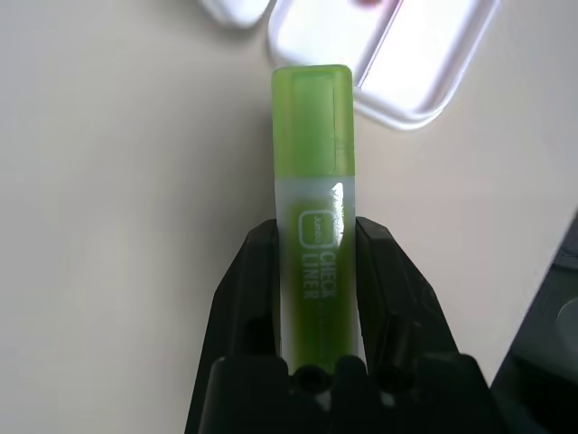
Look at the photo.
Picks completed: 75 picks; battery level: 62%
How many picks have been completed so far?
So far, 75 picks have been completed.

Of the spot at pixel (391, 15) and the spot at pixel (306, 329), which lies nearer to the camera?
spot at pixel (306, 329)

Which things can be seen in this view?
Green highlighter, black gripper jaws, white tray, pale tabletop

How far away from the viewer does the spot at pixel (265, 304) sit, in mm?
83

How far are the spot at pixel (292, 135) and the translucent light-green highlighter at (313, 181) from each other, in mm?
15

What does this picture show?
A black gripper is holding a green highlighter above a pale surface, with a white divided tray near the top.

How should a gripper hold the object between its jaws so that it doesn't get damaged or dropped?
Firmly but gently, around the barrel

